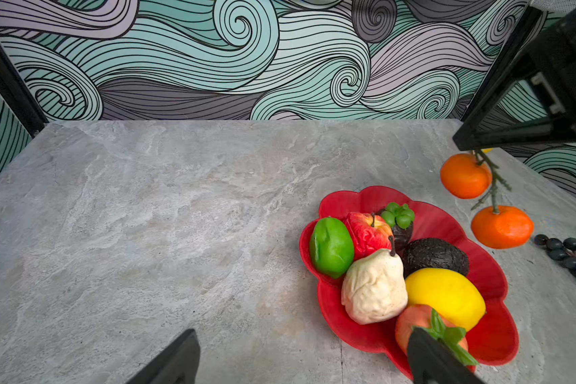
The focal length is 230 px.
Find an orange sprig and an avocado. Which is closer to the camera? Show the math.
Orange sprig: pixel (465, 177), depth: about 20.6 cm
Avocado: pixel (436, 255), depth: about 28.6 cm
Compare the depths: 20.6 < 28.6
Answer: orange sprig
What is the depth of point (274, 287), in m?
0.289
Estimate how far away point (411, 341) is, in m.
0.091
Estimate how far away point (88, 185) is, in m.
0.370
